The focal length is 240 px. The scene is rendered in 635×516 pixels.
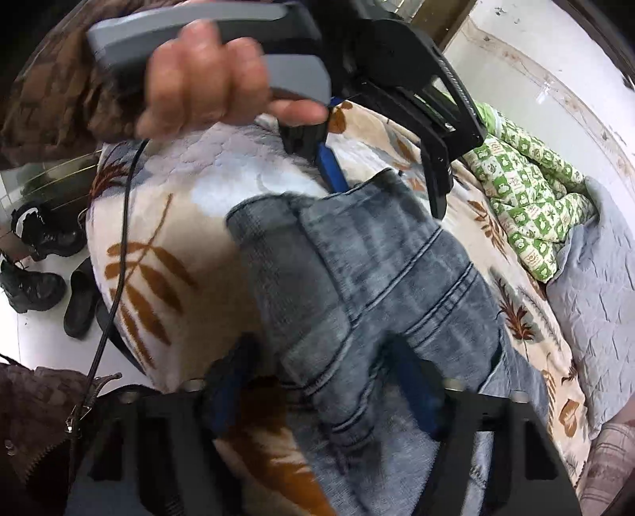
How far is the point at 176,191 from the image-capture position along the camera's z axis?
0.495 ft

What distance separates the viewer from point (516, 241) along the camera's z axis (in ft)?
1.28

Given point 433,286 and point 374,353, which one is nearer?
point 374,353

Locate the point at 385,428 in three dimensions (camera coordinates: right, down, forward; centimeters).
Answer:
(2.9, 7.0, 9.0)

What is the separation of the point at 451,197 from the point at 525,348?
26.3 centimetres

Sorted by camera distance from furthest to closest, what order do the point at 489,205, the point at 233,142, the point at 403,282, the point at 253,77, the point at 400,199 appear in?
the point at 489,205, the point at 233,142, the point at 400,199, the point at 403,282, the point at 253,77

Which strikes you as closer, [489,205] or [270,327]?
[270,327]

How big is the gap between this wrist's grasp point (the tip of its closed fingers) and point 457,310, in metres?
0.09

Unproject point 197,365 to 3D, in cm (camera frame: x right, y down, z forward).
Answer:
(-6.5, 4.9, 10.9)

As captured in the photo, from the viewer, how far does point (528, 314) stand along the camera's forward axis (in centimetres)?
27.1

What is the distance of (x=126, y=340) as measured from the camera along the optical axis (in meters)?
0.11

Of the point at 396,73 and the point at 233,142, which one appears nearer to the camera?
the point at 396,73

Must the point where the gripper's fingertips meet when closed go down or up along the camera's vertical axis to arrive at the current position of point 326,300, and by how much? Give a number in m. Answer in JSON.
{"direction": "up", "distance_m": 0.025}

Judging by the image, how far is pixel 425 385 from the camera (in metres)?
0.08

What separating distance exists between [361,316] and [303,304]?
0.093 feet

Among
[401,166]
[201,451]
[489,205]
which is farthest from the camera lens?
[489,205]

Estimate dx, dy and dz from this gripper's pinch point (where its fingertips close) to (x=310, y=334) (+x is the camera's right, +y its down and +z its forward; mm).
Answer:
(-5, -11, -32)

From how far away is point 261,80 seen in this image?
0.259ft

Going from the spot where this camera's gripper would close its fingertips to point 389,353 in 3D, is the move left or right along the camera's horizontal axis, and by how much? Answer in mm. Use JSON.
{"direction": "right", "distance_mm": 30}

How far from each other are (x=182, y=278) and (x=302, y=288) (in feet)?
0.25

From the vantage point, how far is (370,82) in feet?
0.36

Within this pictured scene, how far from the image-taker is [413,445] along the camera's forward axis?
8.8 cm

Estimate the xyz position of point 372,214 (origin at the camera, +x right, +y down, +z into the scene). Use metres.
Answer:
(0.032, -0.036, 0.149)

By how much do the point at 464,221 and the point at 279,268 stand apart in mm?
337

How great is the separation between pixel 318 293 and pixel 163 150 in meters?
0.19

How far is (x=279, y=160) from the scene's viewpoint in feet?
0.68

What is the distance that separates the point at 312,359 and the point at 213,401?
0.04m
